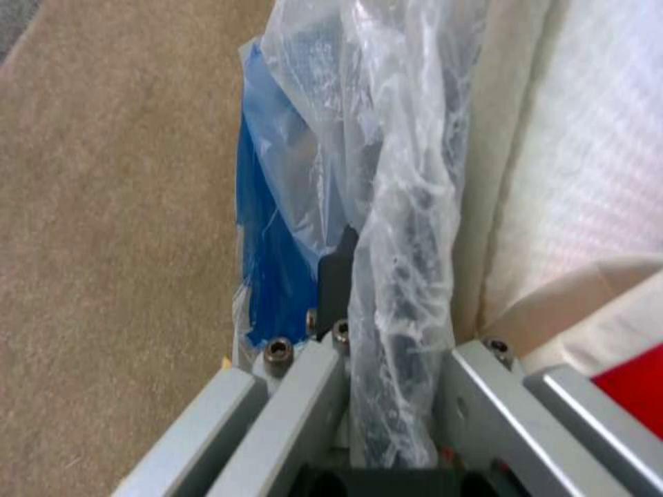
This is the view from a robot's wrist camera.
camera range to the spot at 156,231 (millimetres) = 411
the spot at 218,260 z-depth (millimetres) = 423
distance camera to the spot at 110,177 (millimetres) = 411
